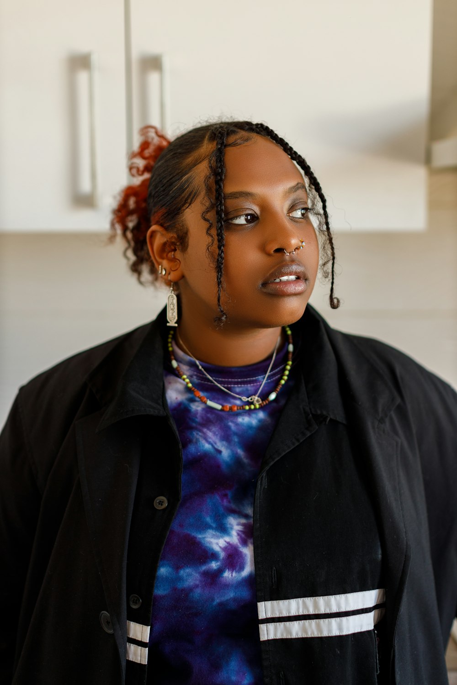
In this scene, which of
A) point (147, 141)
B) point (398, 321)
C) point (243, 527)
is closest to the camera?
point (243, 527)

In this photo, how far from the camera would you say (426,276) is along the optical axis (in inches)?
60.8

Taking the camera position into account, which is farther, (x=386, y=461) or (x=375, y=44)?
(x=375, y=44)

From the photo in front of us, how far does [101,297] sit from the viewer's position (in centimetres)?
157

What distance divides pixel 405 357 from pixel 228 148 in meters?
0.43

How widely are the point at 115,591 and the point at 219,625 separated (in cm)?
14

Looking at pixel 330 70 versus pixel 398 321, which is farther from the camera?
pixel 398 321

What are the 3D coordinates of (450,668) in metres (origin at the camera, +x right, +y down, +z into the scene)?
(0.35, 0.51, 1.05)

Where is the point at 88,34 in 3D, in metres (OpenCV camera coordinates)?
(-0.24, -0.53, 1.15)

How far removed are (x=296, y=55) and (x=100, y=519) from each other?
837mm

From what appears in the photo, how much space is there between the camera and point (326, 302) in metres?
1.53

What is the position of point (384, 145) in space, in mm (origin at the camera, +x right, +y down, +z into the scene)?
(279, -354, 1193)

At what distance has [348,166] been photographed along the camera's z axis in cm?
119

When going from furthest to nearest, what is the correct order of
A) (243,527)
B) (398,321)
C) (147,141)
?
(398,321) → (147,141) → (243,527)

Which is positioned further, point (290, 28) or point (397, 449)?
point (290, 28)

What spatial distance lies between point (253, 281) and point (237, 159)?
17 cm

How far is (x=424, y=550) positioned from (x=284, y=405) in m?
0.28

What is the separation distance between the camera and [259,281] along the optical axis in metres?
0.83

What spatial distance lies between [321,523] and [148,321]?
844mm

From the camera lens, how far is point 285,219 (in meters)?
0.85

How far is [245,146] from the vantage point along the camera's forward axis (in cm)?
88

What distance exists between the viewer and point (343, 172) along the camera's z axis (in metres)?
1.19

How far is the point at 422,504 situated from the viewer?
3.16 ft
